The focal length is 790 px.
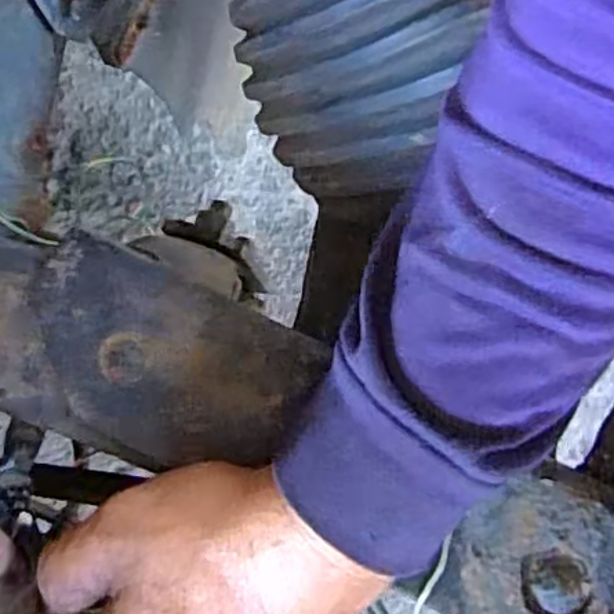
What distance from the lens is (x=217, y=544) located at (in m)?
0.247

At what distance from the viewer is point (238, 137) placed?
0.980 m

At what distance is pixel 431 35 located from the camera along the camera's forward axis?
30.7 centimetres

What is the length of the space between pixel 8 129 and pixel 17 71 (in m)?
0.034

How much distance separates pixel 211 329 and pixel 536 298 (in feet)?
0.446

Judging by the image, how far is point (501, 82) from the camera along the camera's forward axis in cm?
23.0

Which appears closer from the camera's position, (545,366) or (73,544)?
(545,366)

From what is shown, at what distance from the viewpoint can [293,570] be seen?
0.806ft

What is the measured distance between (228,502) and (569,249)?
13.0 cm

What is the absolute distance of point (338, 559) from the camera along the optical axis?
244mm

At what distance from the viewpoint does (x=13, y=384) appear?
30.6 cm

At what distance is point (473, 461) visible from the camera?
23.0 cm

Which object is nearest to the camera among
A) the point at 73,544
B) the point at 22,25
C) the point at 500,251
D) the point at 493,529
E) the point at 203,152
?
the point at 500,251

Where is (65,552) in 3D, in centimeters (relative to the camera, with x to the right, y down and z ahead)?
(-8.2, 8.3, 26.4)

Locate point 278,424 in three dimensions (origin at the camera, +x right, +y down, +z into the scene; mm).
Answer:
(-11, 45, 302)

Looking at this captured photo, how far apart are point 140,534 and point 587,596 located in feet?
0.556

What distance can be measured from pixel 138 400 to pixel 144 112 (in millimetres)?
746

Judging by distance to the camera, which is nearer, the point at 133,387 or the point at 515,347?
the point at 515,347

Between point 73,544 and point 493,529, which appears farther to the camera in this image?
point 493,529

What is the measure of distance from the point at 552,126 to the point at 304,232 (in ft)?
2.489

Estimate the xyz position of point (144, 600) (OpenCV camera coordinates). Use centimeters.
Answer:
(-5.1, 9.1, 24.6)

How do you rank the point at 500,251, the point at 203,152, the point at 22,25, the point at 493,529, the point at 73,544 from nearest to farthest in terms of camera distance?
the point at 500,251 < the point at 73,544 < the point at 493,529 < the point at 22,25 < the point at 203,152

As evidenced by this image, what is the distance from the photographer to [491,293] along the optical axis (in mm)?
226
